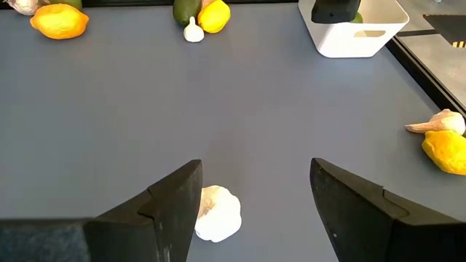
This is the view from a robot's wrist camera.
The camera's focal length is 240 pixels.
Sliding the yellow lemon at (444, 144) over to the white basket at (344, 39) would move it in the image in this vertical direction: up.
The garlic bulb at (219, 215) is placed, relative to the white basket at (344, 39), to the left in this shot.
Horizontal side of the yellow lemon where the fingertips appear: left
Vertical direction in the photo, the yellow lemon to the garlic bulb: down.
